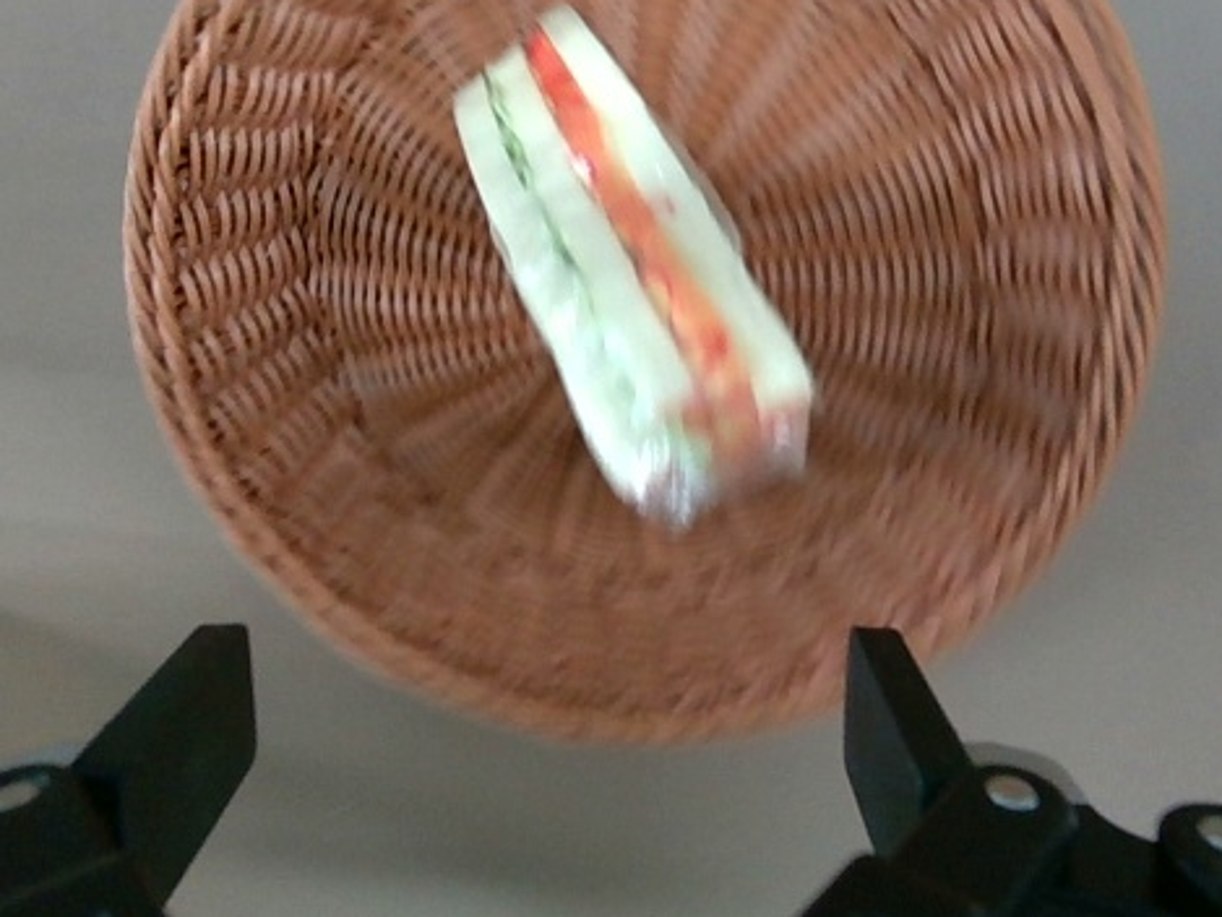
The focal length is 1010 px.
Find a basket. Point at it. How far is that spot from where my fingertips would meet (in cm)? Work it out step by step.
Where the fingertips would meet: at (557, 642), depth: about 16.3 cm
Basket: at (965, 71), depth: about 29.4 cm
Ahead = object depth - fingertip depth = 29.4 - 16.3 = 13.1 cm
Right of the fingertips: about 10.9 cm
Down from the fingertips: about -12.4 cm
Distance = sqrt(ahead^2 + right^2 + down^2) = sqrt(13.1^2 + 10.9^2 + (-12.4)^2) = 21.1 cm
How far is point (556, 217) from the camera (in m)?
0.255
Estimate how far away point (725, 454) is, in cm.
21.4
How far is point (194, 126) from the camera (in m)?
0.286
